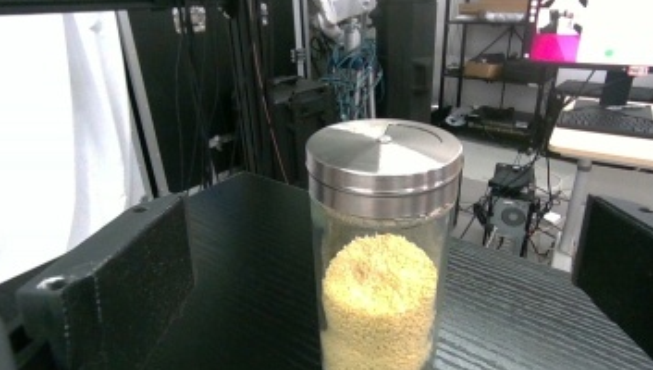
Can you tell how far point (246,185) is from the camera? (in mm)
334

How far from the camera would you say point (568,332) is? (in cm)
17.8

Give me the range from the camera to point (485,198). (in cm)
153.7

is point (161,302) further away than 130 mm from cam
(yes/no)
No

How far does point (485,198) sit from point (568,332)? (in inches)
57.2

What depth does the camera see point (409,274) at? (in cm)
12.3

